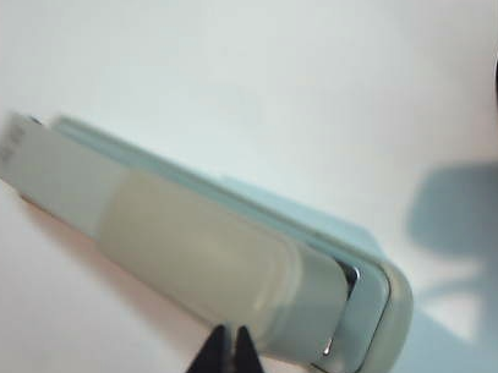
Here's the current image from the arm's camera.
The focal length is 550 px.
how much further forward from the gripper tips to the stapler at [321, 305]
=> 2.2 cm.
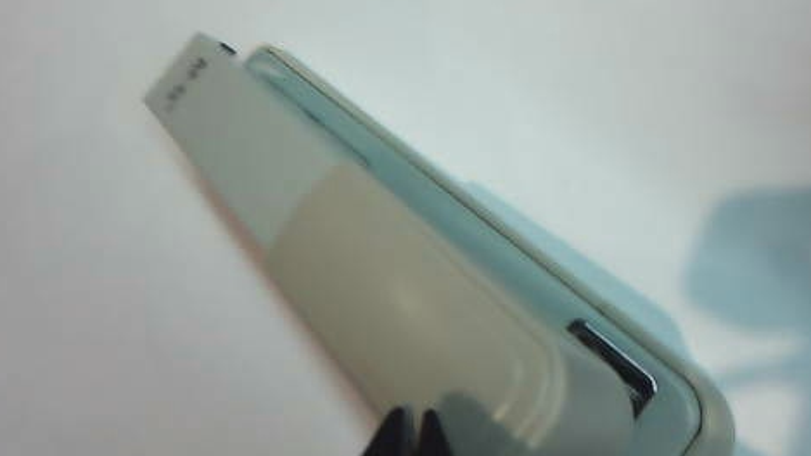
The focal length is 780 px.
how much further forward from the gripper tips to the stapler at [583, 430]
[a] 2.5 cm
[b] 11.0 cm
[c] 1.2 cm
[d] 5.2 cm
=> [c]
